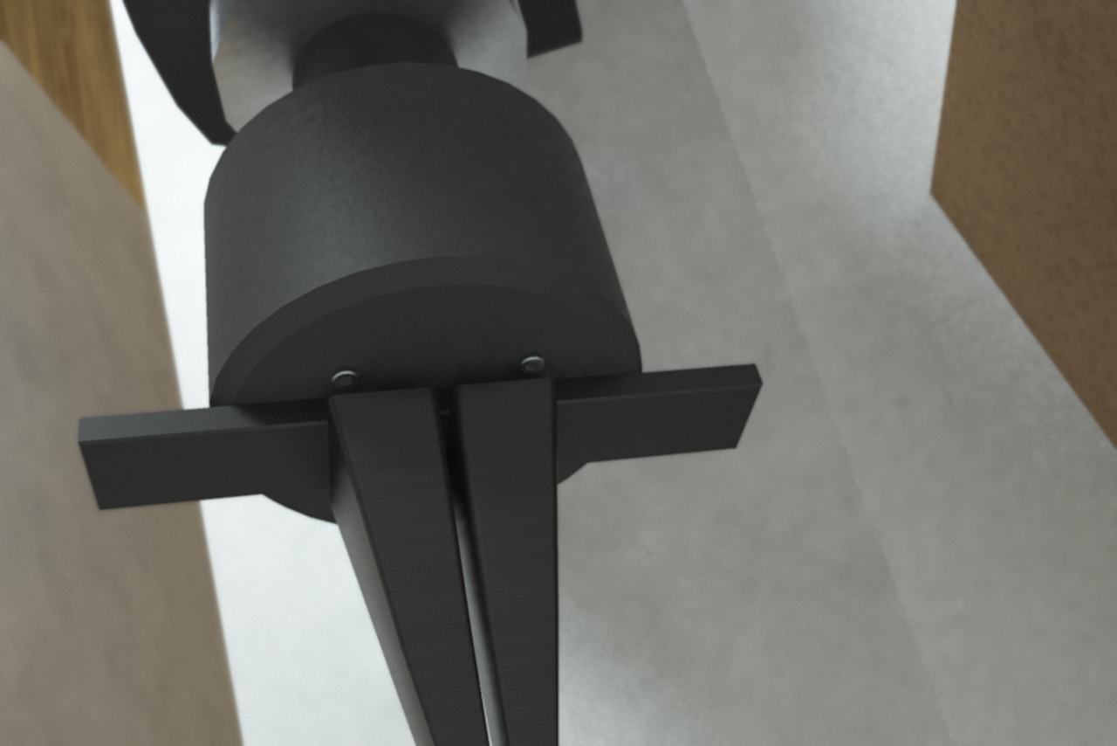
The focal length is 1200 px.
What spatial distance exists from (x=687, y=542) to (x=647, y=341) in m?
0.07

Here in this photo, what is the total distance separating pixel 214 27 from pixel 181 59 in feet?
0.08

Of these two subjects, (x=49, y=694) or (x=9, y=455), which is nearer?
(x=49, y=694)

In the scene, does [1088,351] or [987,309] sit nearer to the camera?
[1088,351]

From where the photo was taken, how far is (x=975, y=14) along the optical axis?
319mm

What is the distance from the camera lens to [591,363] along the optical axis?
0.23 metres

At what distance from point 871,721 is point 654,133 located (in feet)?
0.72

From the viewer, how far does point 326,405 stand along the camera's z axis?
0.711 feet

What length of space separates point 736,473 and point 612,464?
0.129 feet

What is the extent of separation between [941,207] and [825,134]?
50 mm

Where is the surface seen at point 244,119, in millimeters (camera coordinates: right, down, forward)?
(-78, -63, 297)

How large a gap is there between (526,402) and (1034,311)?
8.37 inches

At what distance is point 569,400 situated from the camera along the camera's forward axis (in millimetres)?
225

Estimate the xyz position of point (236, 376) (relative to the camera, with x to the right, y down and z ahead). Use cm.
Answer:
(-5.7, 0.1, 21.1)

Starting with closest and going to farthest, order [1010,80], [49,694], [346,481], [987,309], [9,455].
[346,481], [1010,80], [987,309], [49,694], [9,455]

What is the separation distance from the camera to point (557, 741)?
185mm

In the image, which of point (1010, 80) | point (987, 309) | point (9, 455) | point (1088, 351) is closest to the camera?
point (1010, 80)

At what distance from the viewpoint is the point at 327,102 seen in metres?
0.23

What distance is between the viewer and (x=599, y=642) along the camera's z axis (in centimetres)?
35.3

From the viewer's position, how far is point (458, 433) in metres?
0.21

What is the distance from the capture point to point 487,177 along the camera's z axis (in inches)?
8.54

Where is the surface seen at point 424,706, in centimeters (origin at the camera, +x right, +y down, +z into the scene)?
(-2.1, 5.1, 18.5)
